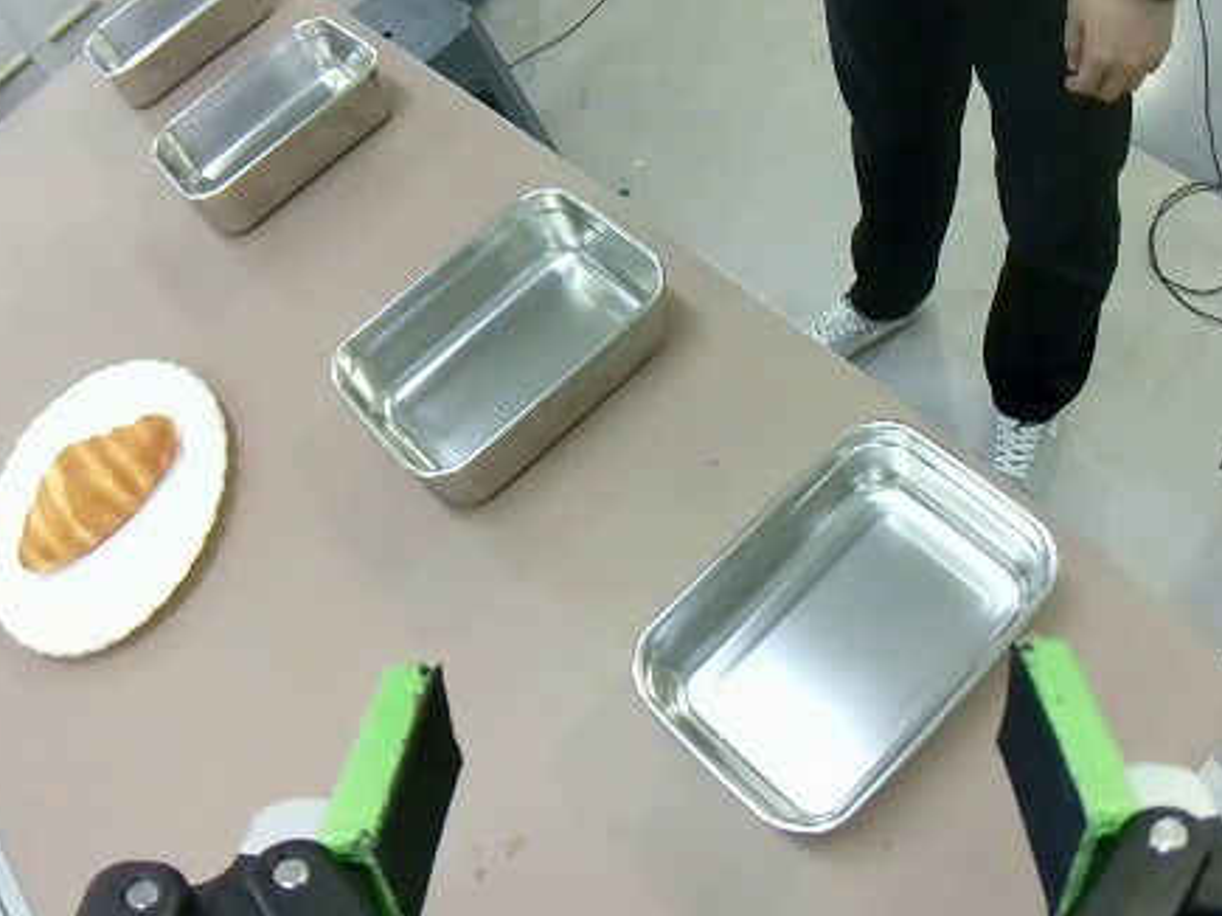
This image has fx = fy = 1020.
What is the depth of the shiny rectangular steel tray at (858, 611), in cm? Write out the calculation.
Actual span ≈ 18.8 cm
Edge pixels: (705, 764), (985, 484)
Span in the image = √((985 - 705)² + (764 - 484)²) = 396 px
Distance = focal length × actual span / span in the image = 1020 × 18.8 / 396 = 48.4 cm
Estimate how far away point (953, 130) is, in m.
1.232
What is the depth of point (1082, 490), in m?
1.430
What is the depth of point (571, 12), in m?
2.282
